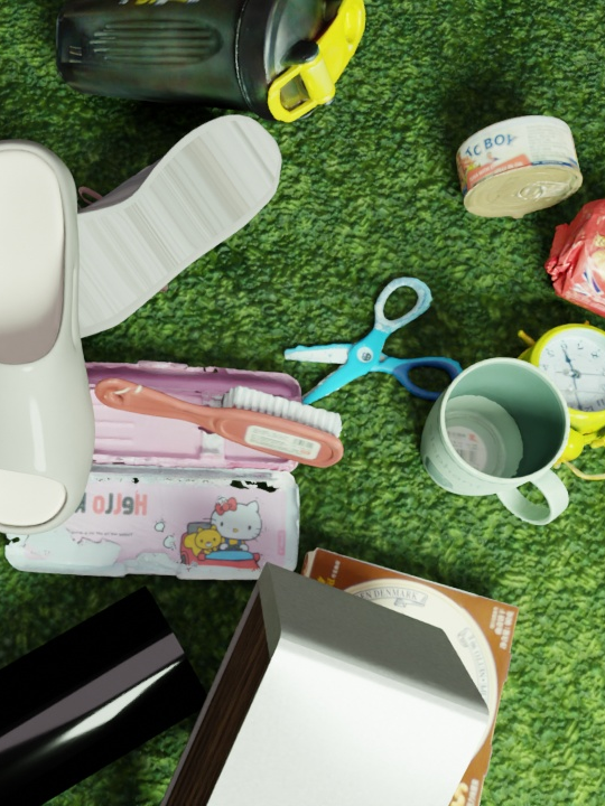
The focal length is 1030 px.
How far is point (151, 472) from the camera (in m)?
0.702
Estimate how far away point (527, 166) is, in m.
0.742
